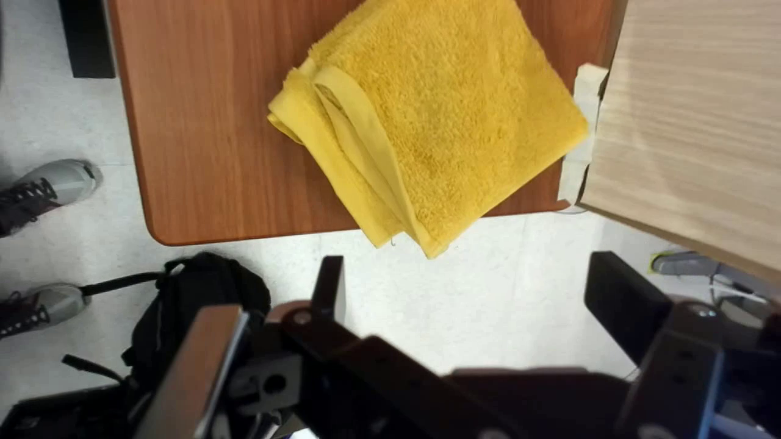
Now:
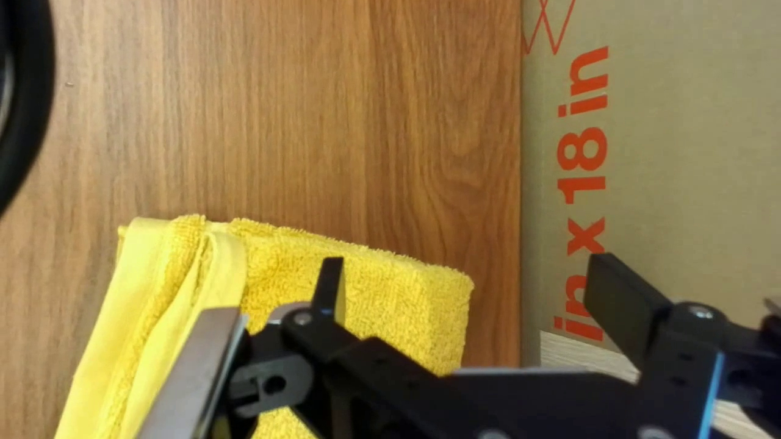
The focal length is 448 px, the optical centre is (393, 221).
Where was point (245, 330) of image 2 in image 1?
on the gripper
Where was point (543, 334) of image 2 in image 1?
out of view
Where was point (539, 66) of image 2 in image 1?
out of view
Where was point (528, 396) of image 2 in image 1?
on the gripper
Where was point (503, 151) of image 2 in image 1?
out of view
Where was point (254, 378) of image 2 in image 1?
on the gripper
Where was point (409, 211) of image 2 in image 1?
out of view
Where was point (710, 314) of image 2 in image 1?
on the gripper
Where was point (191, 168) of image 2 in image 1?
out of view
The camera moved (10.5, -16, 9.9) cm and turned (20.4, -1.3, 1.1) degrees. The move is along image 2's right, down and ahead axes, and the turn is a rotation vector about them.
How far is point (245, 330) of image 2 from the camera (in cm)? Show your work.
Match in image 1: it moves with the camera, so can't triangulate
Depth by eye ≈ 10.8 cm
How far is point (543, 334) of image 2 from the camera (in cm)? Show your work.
Match in image 1: out of view, so can't triangulate
Depth by eye ≈ 29.8 cm
